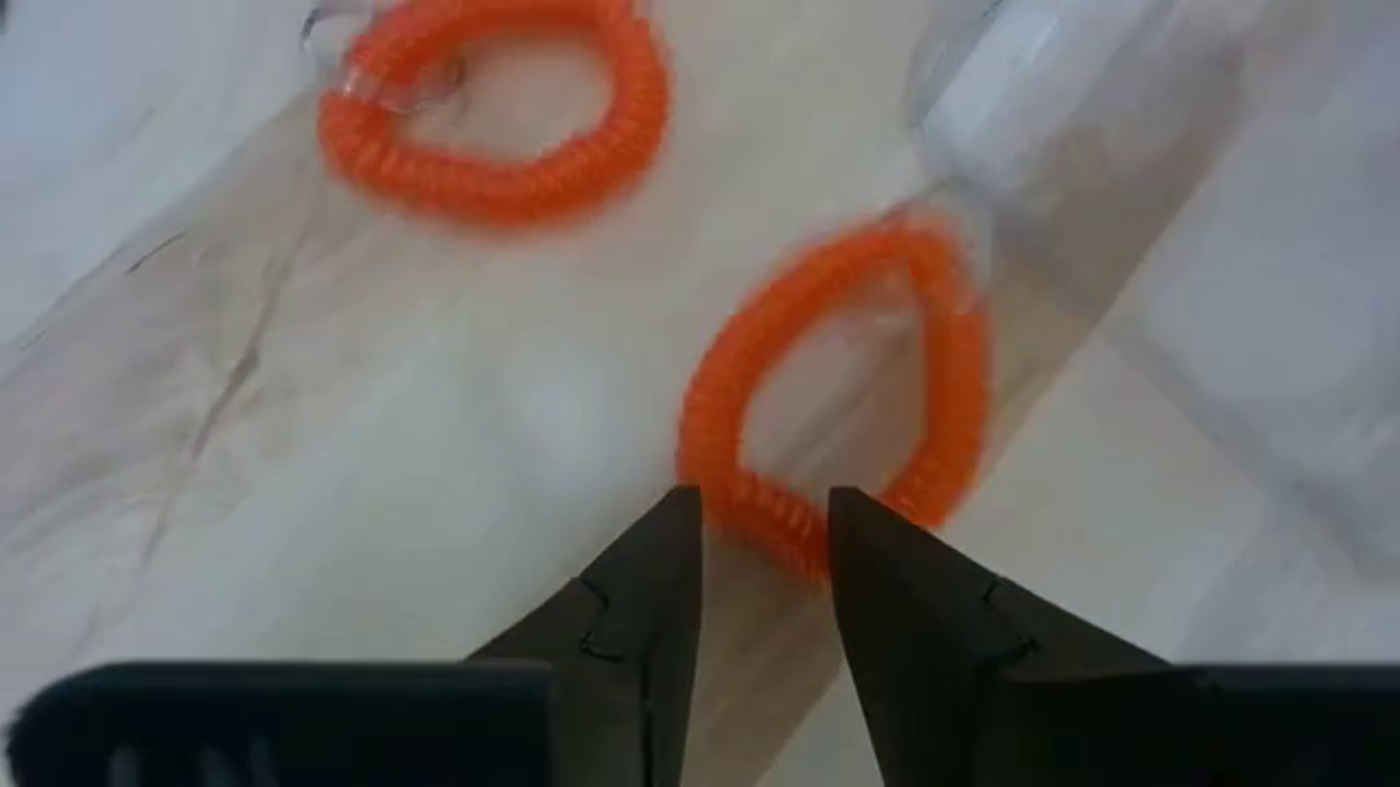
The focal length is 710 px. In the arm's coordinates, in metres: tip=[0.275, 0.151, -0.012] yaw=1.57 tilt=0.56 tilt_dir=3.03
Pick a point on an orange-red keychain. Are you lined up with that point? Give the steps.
Orange-red keychain: at (834, 398)
Where the gripper would land: (770, 523)
Gap right in the picture ≈ 0.010 m
Gap up in the picture ≈ 0.019 m
Picture right, in the arm's axes = (cos(yaw), sin(yaw)) = (cos(1.57), sin(1.57)) = (0.001, 1.000)
Picture up, in the arm's axes = (-sin(yaw), cos(yaw)) = (-1.000, 0.001)
Move = gap right × picture right + gap up × picture up = 0.010 × (0.001, 1.000) + 0.019 × (-1.000, 0.001) = (-0.019, 0.010) m
Target = tip + move = (0.275, 0.151) + (-0.019, 0.010) = (0.256, 0.161) m
Distance to move = √((-0.019)² + 0.010²) = 0.021 m
Lined up (within 0.02 m)? 0.021 ≥ 0.02, so no
